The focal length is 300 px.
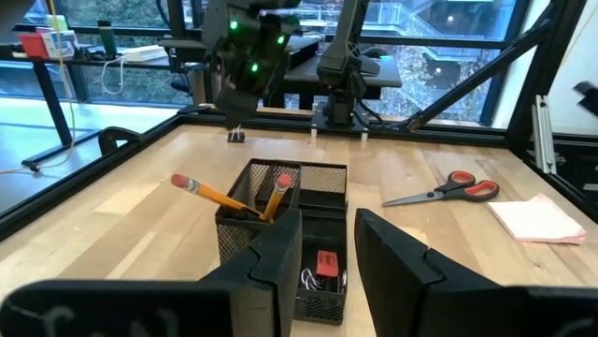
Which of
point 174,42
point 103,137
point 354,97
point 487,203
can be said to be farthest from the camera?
point 174,42

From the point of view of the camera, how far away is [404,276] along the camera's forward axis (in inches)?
2.62

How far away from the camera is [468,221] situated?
0.395 meters

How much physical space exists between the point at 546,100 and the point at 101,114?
3539mm

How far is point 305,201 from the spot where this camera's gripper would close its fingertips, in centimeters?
31.1

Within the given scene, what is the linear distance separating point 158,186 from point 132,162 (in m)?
0.107

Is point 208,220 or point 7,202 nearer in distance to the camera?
point 208,220

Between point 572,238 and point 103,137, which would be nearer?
point 572,238

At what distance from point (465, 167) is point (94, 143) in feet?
9.112

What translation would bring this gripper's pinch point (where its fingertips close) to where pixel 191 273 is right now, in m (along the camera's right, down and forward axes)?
(-0.123, 0.085, 0.198)

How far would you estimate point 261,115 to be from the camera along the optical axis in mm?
716

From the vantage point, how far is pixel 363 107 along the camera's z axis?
0.670 metres

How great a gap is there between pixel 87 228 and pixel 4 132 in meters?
3.306

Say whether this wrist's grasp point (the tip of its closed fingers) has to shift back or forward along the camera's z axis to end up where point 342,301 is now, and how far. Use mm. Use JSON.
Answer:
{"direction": "forward", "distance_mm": 146}

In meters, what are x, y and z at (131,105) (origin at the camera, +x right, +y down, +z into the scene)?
(-1.845, -0.717, 3.254)

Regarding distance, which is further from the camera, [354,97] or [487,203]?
[354,97]

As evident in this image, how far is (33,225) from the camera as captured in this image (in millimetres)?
364

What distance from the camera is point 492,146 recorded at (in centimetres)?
62.1

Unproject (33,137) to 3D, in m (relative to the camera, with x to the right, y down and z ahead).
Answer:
(-2.313, -0.297, 2.578)

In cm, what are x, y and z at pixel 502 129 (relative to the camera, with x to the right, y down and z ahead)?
(43.5, -9.1, 65.1)

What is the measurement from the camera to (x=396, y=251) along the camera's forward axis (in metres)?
0.072

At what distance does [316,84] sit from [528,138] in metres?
0.558

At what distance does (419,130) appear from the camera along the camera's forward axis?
2.126 ft

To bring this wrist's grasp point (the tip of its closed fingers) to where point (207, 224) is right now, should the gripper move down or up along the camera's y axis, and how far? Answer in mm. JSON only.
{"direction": "down", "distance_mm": 47}

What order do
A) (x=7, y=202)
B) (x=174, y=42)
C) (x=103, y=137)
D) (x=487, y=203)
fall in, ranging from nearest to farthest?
(x=487, y=203) < (x=103, y=137) < (x=174, y=42) < (x=7, y=202)

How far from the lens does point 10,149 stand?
2346 millimetres

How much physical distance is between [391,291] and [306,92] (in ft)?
2.977
